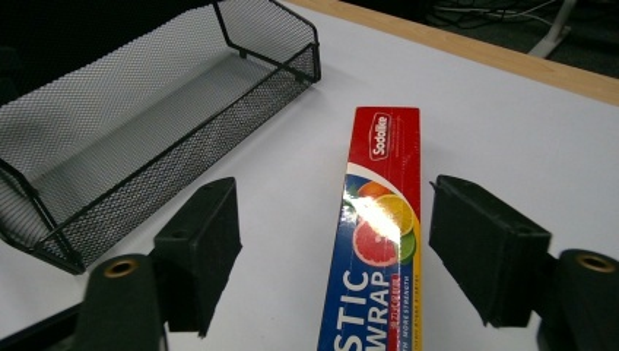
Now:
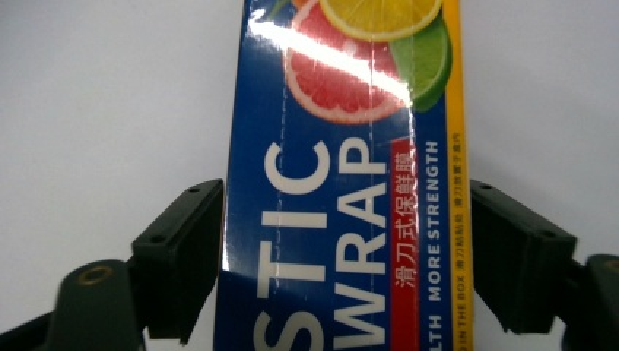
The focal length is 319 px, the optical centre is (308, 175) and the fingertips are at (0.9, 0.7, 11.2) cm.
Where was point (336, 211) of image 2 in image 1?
[369, 298]
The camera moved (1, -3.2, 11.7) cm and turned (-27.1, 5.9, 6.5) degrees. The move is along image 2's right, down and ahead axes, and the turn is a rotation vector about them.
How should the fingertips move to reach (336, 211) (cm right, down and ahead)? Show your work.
Same point in image 1: (369, 298)
Lens distortion: small
With the camera's turn undone = (369, 298) rotated by (27.1, -5.9, -6.5) degrees = (337, 136)
Parallax in y = 136 - 211 = -75 px
Pixels from centre = 136 - 175 = -39 px
Depth = (focal length * move down - pixels from centre * move ahead) / parallax = (319 * (-3.2) - (-39) * 11.7) / (-75) = (-1020.8 - (-456.3)) / (-75) = -564.5 / (-75) = 7.5 cm
Right of the camera = (x - centre x) * depth / focal length = (336 - 308) * 7.5 / 319 = 0.7 cm
Down from the camera = (y - centre y) * depth / focal length = (211 - 175) * 7.5 / 319 = 0.8 cm
From the fingertips = (right, down, depth) - fingertips = (0.7, 0.8, 7.5) - (0.9, 0.7, 11.2) = (-0.2, 0.1, -3.7) cm
Between the fingers? maybe
